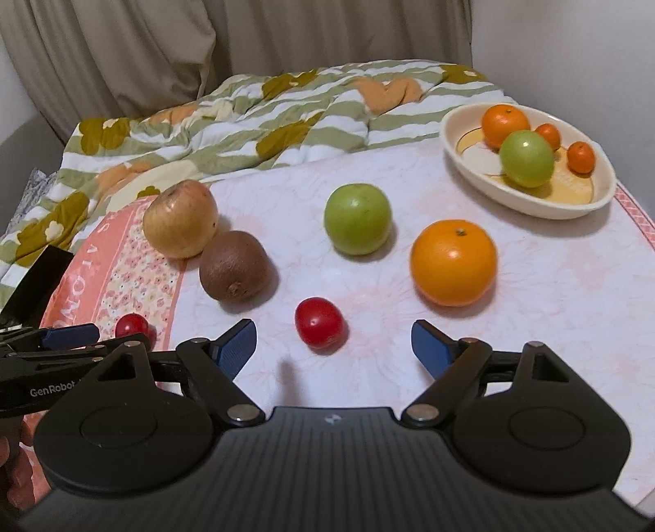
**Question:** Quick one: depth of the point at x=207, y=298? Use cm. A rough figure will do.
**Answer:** 23 cm

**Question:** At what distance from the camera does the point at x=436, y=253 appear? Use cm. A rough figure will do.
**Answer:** 18 cm

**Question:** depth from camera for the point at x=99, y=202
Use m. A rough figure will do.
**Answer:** 0.72 m

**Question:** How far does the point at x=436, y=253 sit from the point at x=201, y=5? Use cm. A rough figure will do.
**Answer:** 131 cm

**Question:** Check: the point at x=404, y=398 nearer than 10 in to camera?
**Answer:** yes

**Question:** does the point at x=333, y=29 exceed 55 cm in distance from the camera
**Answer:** yes

